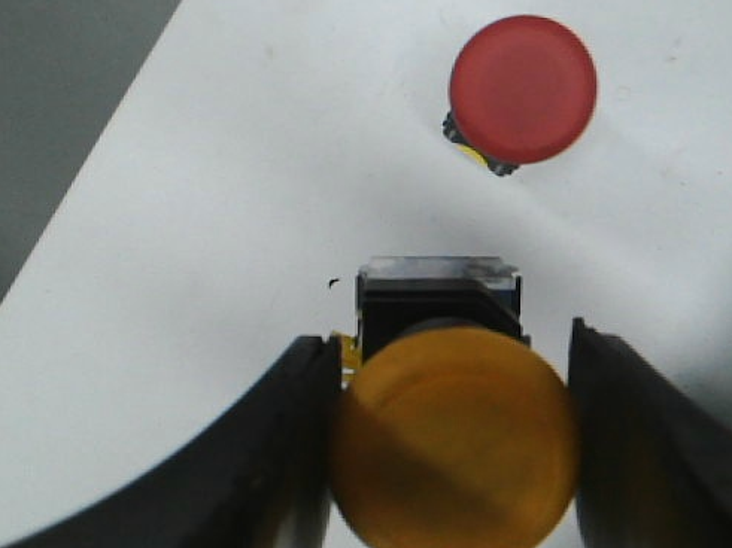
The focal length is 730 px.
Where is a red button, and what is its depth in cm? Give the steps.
Location: (522, 90)
Edges: (522, 15), (522, 163)
Size in pixels = 163 - 15 = 148 px
Actual size ≈ 3.7 cm
Distance from the camera = focal length * actual size / size in pixels = 730 * 3.7 / 148 = 18.2 cm
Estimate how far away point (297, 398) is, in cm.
9.8
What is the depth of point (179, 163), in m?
0.260
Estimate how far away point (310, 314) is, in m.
0.265
